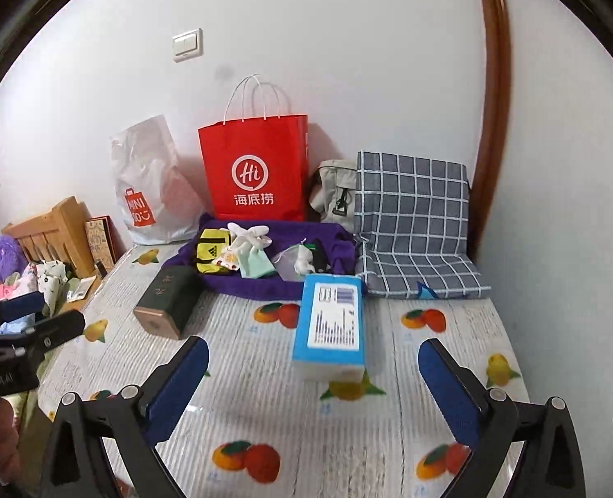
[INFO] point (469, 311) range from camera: 38.8 cm
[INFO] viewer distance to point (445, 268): 46.2 cm
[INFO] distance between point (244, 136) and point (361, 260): 35.5 cm
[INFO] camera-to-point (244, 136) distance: 49.2 cm
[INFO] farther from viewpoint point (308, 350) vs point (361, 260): point (361, 260)
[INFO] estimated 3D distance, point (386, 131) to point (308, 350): 54.8 cm
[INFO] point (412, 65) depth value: 46.2 cm
